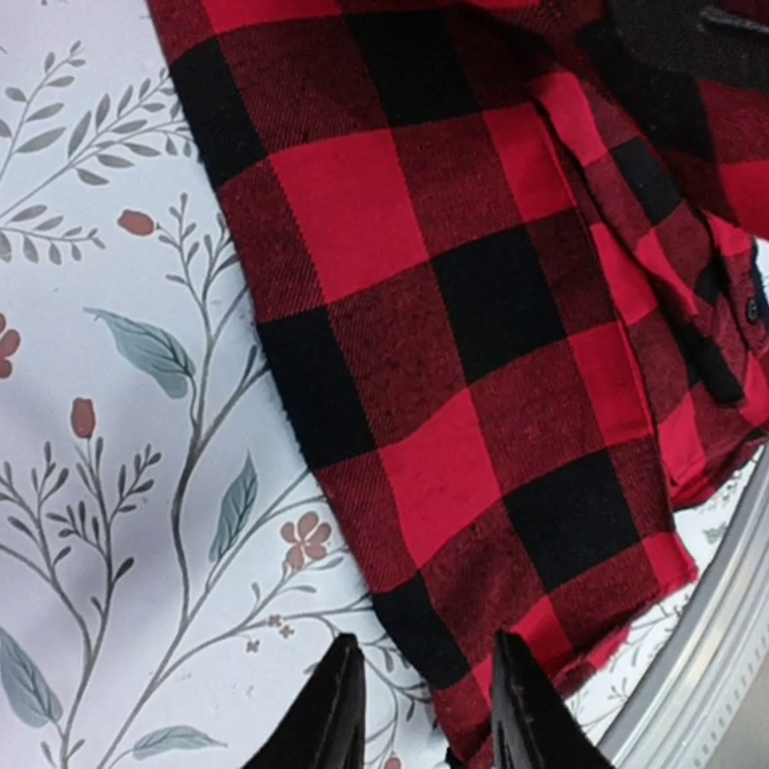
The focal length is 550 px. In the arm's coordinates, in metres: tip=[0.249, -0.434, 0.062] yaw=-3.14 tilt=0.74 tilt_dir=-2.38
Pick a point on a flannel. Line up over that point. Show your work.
Flannel: pixel (492, 220)
Spot straight below the gripper: (312, 571)
Error right in the picture ≈ 0.052 m
Error up in the picture ≈ 0.102 m
Picture right, in the arm's axes = (cos(yaw), sin(yaw)) = (cos(-3.14), sin(-3.14)) = (-1.000, -0.002)
Picture up, in the arm's axes = (-sin(yaw), cos(yaw)) = (0.002, -1.000)
Move = error right × picture right + error up × picture up = 0.052 × (-1.000, -0.002) + 0.102 × (0.002, -1.000) = (-0.052, -0.102) m
Goal = tip + move = (0.249, -0.434) + (-0.052, -0.102) = (0.197, -0.536) m
Length of the move = √((-0.052)² + (-0.102)²) = 0.114 m
Already lined up (within 0.02 m)? 0.114 ≥ 0.02, so no
